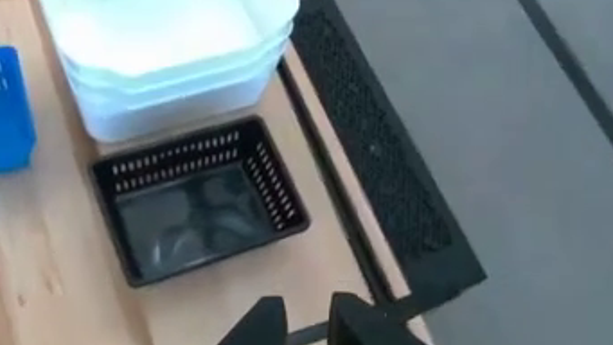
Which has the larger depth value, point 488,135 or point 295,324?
point 488,135
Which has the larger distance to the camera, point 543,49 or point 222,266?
point 543,49
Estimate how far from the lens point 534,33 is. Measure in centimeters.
210.3 cm
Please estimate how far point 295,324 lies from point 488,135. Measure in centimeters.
146.7 cm
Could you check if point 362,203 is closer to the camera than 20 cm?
nope
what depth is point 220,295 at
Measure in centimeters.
49.7 cm
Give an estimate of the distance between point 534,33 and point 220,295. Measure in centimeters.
190.4 cm
